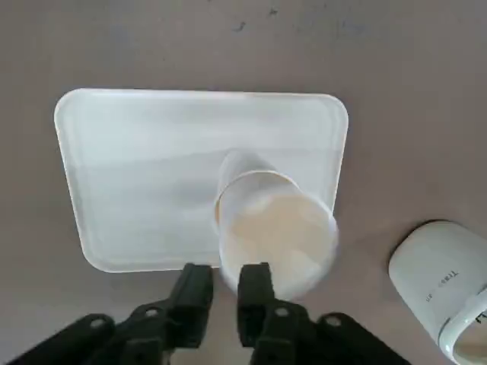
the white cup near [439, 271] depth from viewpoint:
0.344 m.
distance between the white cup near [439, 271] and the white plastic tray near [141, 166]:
0.363 m.
